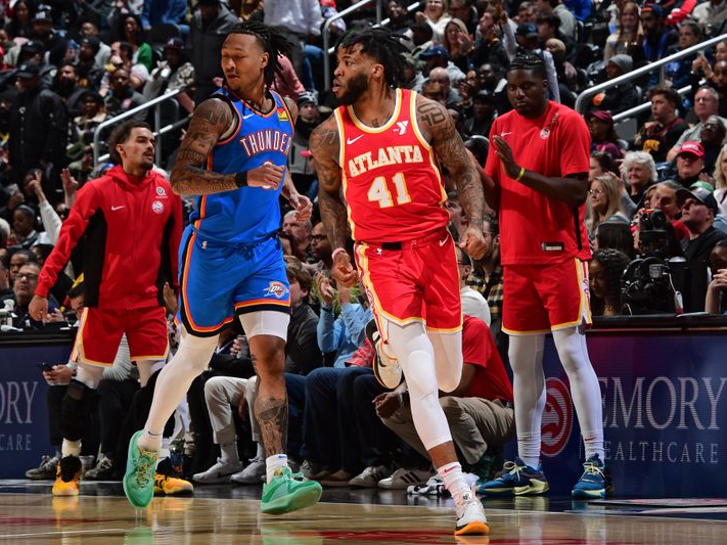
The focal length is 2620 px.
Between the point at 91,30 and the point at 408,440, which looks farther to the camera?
the point at 91,30

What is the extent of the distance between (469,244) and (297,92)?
662 inches

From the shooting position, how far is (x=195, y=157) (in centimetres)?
1328

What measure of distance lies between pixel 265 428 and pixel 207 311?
0.77m

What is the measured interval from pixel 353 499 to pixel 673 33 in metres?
14.8

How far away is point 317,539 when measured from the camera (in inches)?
423

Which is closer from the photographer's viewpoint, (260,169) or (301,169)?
(260,169)

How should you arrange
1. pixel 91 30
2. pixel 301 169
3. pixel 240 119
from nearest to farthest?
pixel 240 119 → pixel 301 169 → pixel 91 30

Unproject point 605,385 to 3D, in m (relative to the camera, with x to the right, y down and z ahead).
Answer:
(1.49, 0.70, 16.09)

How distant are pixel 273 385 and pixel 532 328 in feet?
8.51

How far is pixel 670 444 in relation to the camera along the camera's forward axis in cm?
1541

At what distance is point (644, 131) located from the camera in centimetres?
2544

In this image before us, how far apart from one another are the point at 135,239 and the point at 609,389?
333 centimetres

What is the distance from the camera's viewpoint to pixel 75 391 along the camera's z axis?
56.2 feet

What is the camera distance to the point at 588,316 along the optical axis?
49.9 ft

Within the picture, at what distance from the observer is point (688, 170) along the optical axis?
834 inches

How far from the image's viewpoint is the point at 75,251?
17.8 metres

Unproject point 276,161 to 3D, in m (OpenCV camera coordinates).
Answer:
(-0.46, -0.58, 13.71)

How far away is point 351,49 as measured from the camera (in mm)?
12657

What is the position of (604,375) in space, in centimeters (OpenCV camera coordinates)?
(149, 64, 1611)

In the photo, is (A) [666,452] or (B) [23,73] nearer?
(A) [666,452]

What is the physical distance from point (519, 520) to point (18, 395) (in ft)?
33.5

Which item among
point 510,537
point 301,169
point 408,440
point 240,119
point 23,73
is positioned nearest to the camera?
point 510,537
